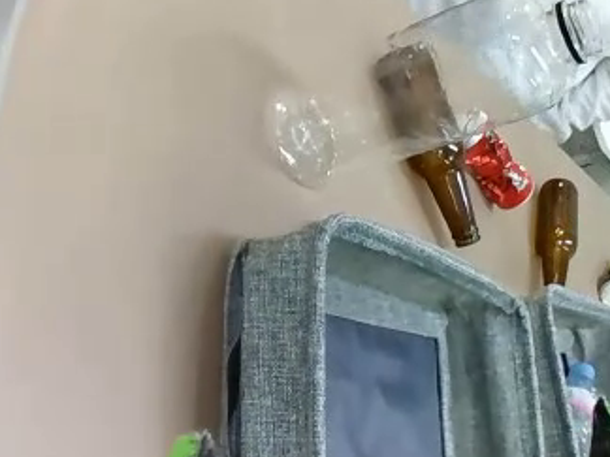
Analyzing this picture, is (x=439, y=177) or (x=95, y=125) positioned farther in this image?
(x=439, y=177)

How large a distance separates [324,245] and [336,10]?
308 mm

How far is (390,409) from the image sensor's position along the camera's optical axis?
19.76 inches

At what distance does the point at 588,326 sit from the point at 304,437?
58.0 centimetres

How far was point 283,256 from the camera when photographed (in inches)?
14.84

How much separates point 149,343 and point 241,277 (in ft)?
0.229

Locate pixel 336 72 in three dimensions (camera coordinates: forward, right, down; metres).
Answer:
(0.567, 0.025, -0.132)

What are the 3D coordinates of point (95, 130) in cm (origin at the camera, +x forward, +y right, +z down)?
(36.2, -11.6, -5.4)

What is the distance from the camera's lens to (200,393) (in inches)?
14.72

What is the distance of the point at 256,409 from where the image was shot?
13.87 inches

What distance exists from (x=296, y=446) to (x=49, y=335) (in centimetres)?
13.4

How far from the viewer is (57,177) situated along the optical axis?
1.104ft

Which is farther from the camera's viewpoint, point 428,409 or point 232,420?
point 428,409

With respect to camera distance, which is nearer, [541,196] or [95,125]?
[95,125]

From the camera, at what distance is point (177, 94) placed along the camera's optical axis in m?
0.417

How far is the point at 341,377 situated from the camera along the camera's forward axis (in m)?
0.467

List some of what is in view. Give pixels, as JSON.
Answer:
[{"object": "clear bottle", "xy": [499, 49]}]

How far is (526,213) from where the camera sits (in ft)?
2.729
